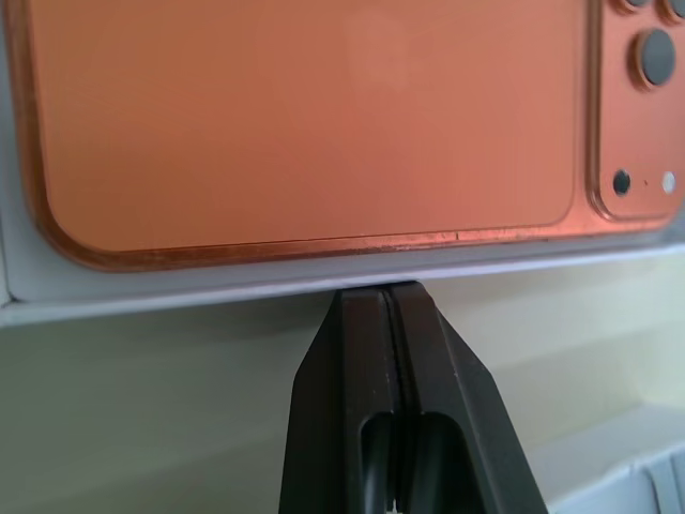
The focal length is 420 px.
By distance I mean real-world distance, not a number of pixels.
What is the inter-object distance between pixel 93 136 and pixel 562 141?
3.93 inches

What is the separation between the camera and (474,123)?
91mm

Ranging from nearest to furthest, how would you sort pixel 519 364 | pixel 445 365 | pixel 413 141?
pixel 445 365, pixel 413 141, pixel 519 364

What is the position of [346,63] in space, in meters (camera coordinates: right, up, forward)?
(0.002, 0.036, 0.079)

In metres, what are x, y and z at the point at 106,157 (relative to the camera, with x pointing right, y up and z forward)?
(-0.036, 0.016, 0.066)

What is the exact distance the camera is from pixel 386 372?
0.063 m

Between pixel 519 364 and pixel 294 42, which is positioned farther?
pixel 519 364

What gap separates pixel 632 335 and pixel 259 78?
158 millimetres

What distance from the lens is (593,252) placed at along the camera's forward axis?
11.0 centimetres

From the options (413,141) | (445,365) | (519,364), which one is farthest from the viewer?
(519,364)

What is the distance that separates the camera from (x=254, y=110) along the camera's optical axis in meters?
0.074

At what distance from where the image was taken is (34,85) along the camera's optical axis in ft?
0.204

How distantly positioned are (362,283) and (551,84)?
0.222 feet

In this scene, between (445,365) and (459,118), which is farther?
(459,118)

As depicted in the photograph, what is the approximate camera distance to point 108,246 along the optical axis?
6.7cm

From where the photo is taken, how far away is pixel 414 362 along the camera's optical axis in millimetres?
64

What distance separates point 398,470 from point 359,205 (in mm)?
46

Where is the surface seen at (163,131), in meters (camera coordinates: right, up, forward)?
(-0.029, 0.021, 0.069)

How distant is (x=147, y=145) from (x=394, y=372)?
0.053 metres

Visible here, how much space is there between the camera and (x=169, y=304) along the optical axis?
70 millimetres

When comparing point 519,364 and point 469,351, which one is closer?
point 469,351

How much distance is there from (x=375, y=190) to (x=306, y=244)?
18 millimetres

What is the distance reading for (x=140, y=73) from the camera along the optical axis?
67 millimetres
